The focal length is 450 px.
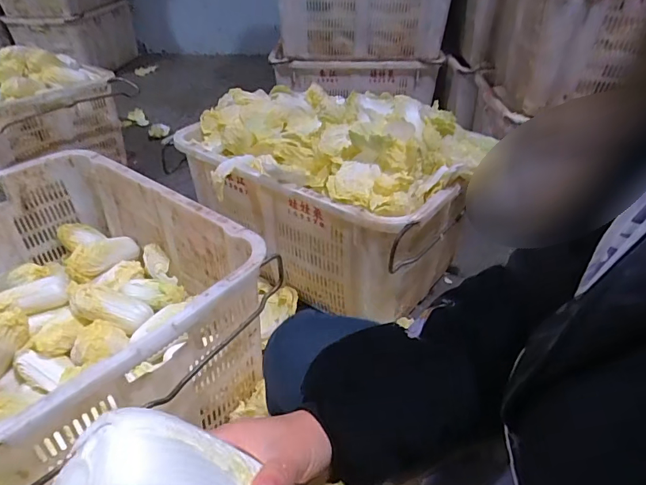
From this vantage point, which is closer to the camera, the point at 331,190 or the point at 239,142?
the point at 331,190

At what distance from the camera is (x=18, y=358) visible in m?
0.844

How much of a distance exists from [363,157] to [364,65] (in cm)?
83.5

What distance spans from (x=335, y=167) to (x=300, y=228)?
0.502 ft

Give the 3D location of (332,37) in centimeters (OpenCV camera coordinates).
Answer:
(3.3, -70.4, 153.2)

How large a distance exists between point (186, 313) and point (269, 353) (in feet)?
0.582

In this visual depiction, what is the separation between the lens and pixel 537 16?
3.709 feet

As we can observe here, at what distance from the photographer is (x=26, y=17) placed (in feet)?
6.986

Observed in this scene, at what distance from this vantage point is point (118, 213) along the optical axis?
1.038 m

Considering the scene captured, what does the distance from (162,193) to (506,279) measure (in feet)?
2.291

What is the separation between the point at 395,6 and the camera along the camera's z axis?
1327 mm

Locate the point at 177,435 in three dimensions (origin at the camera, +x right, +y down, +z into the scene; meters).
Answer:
(-0.075, 0.100, 0.231)

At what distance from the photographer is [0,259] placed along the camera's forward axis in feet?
3.321

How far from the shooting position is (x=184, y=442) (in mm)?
230

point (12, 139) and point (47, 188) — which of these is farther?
point (12, 139)

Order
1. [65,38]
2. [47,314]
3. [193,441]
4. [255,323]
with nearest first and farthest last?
[193,441] → [255,323] → [47,314] → [65,38]

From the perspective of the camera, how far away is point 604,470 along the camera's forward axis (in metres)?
0.195

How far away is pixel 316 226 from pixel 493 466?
0.626 meters

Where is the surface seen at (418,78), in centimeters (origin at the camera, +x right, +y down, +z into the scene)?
(35.4, -61.0, 165.9)

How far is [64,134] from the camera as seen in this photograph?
1458 millimetres

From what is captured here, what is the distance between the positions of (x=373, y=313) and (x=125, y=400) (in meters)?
0.524

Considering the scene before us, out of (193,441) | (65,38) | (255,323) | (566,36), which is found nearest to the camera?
(193,441)
